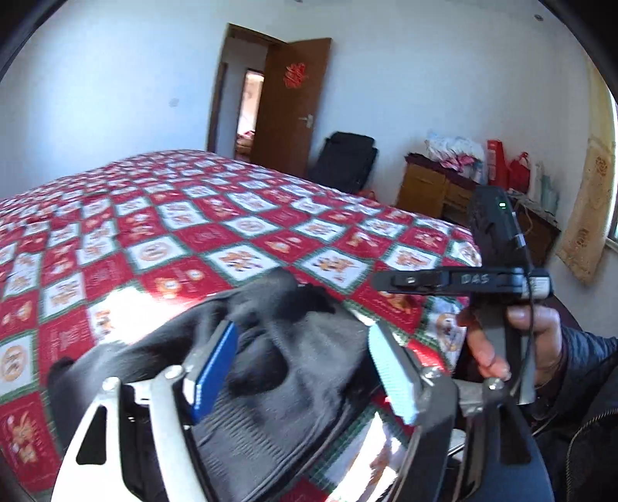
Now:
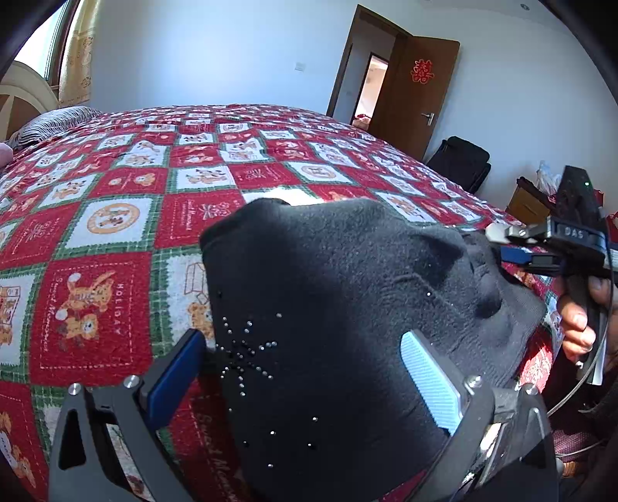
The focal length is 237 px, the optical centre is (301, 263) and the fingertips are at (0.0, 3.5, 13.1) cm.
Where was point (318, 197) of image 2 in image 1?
[146, 291]
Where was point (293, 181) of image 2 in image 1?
[127, 276]
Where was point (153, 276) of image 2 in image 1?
[46, 411]
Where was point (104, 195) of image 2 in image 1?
[3, 339]
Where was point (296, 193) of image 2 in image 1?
[127, 293]
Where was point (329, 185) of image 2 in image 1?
[158, 270]
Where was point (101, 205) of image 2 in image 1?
[4, 350]
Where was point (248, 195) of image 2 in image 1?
[91, 308]
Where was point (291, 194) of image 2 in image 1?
[122, 296]
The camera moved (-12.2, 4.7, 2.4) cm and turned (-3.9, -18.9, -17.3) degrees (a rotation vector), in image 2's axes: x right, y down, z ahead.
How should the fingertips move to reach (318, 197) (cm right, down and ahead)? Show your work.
Match in image 1: (146, 291)
Lens distortion: too large to triangulate
Depth by eye ≈ 26.8 cm
Right of the camera ≈ 2.0 cm
Down from the camera ≈ -7.7 cm
From the fingertips = (right, down, depth) − fingertips = (2.0, -7.7, 26.8) − (0.0, 3.5, 13.1) = (2.0, -11.2, 13.7) cm
Between the fingers? no
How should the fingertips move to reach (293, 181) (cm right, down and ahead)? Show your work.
Match in image 1: (127, 276)
Lens distortion: too large to triangulate
Depth by eye ≈ 29.5 cm
Right of the camera ≈ -1.1 cm
Down from the camera ≈ -10.7 cm
From the fingertips = (right, down, depth) − fingertips = (-1.1, -10.7, 29.5) − (0.0, 3.5, 13.1) = (-1.1, -14.2, 16.4) cm
Between the fingers? no
